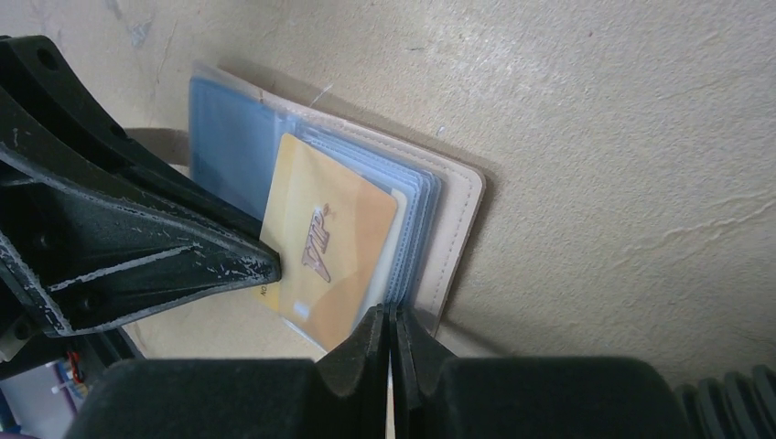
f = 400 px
- The orange-tan VIP card is on the left or the right of the end effector?
A) right
B) left
- B
- How far forward until the jaws are level with the orange-tan VIP card?
A) 1.5 cm
B) 3.1 cm
- B
